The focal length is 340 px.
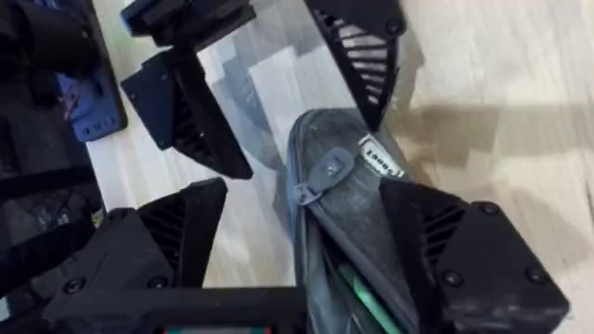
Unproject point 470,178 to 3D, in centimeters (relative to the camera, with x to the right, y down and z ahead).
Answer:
(12.7, 1.3, 25.5)

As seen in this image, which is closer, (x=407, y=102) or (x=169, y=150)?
(x=407, y=102)

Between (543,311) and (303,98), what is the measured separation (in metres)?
0.216

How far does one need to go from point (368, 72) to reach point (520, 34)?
0.403 ft

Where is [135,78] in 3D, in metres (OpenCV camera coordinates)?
(-0.108, -0.054, 0.220)

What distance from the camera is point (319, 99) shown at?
28.6cm

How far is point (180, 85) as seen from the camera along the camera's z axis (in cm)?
21.8

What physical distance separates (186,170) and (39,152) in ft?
6.133

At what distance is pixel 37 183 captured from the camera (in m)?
1.260

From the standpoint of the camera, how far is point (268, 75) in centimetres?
29.9

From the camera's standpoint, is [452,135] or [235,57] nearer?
[452,135]

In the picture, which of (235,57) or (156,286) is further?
(235,57)

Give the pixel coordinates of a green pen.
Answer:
[366, 297]

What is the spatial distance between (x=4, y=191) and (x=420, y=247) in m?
1.459

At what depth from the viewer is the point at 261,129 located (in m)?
0.309

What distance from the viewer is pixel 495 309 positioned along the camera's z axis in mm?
129

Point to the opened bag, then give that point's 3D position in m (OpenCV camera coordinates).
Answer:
(343, 204), at (0.026, 0.026, 0.205)

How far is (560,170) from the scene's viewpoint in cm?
23.4

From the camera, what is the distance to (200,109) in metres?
0.229
